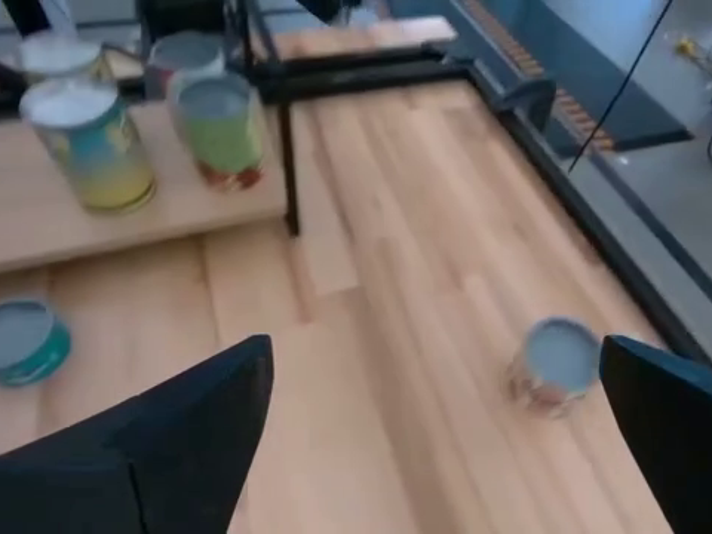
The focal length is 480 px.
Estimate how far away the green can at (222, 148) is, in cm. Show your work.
True span ≈ 9.8 cm
Endpoints: (213, 76), (227, 188)
Span in pixels = √((227 − 213)² + (188 − 76)²) = 113 px
Distance from the camera = focal length × true span / span in pixels = 480 × 9.8 / 113 = 41.6 cm
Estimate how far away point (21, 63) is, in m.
0.40
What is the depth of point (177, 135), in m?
0.50
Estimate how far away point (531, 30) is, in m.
2.58
